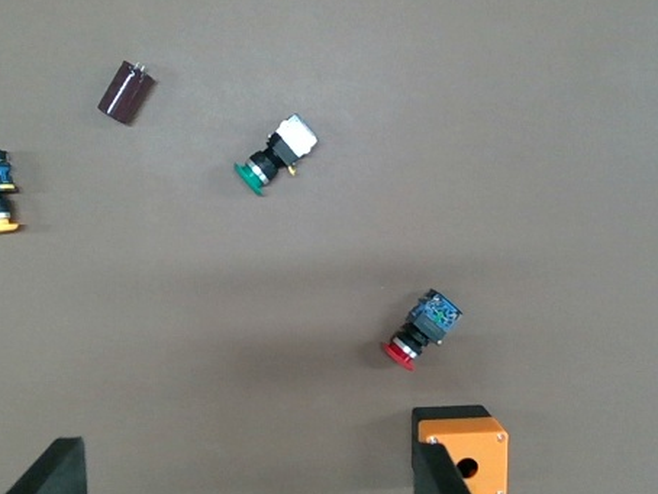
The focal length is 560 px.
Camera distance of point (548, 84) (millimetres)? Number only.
551
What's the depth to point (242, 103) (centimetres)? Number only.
53.2
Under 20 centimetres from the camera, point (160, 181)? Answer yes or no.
no
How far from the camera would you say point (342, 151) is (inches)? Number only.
21.5
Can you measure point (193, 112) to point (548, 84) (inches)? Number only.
13.4
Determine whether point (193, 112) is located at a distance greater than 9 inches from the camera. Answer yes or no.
yes
